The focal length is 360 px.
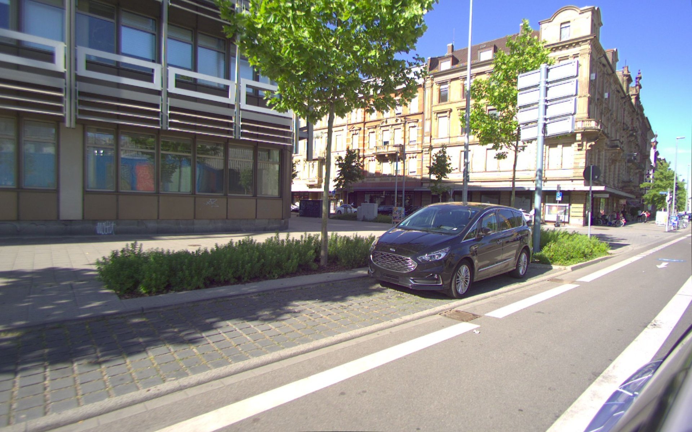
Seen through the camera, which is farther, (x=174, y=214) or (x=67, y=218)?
(x=174, y=214)

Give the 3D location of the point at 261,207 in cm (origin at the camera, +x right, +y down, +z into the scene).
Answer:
(-340, -18, 1530)

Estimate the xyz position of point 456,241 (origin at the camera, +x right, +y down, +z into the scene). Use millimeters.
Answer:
(2014, 502, 6243)

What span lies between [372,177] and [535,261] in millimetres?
37992

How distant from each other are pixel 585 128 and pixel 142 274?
118 ft

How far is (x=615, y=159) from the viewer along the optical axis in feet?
138

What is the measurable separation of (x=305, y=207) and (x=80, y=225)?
24544 mm

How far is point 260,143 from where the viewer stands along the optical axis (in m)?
15.1

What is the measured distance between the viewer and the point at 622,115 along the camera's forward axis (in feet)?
147

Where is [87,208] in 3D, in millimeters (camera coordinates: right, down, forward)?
(-8275, -107, 11681)

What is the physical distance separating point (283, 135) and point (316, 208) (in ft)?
66.5

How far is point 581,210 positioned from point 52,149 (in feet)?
121

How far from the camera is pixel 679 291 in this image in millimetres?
6891

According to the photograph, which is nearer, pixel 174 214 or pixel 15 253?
pixel 15 253

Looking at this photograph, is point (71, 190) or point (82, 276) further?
point (71, 190)

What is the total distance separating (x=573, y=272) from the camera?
29.5 ft

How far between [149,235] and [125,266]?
746 centimetres

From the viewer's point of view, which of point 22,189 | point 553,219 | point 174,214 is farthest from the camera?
point 553,219

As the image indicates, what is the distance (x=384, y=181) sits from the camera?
45.9 m

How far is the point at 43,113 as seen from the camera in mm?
10113

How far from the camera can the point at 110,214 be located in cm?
1206

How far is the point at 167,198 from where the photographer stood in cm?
1310

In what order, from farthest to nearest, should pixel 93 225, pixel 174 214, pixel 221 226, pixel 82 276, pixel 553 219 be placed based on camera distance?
pixel 553 219 → pixel 221 226 → pixel 174 214 → pixel 93 225 → pixel 82 276
